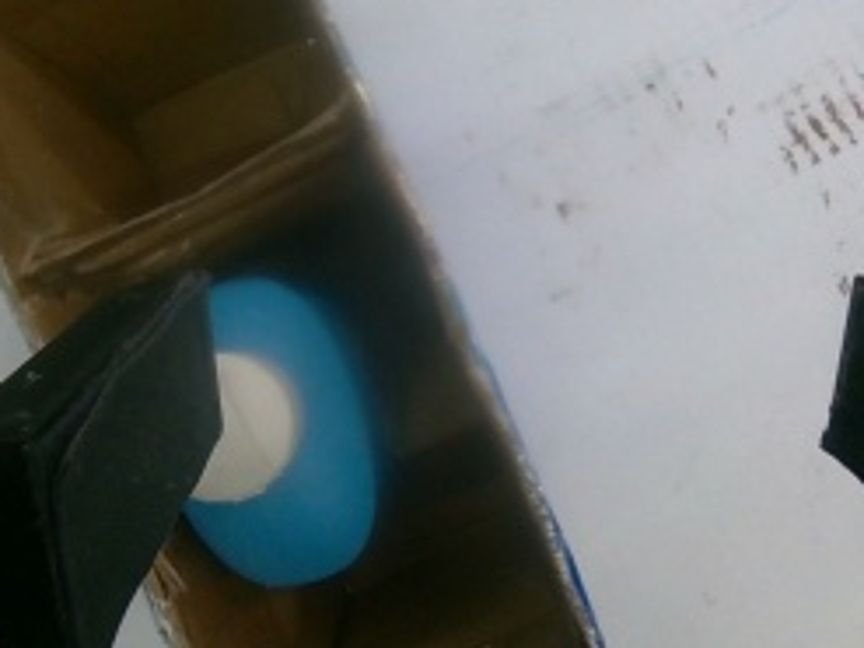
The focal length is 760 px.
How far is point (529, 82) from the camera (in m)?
0.373
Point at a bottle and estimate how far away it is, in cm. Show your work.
Pixel: (309, 443)
Opposite edges: (273, 587), (307, 291)
Size in pixels = √((307 − 273)² + (587 − 291)²) = 298 px
Actual size ≈ 7.9 cm
Distance from the camera = focal length × actual size ÷ size in pixels = 760 × 7.9 ÷ 298 = 20.1 cm
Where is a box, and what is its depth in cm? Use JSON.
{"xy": [127, 99], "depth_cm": 34.1}
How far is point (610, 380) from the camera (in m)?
0.363
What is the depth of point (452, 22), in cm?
37.4
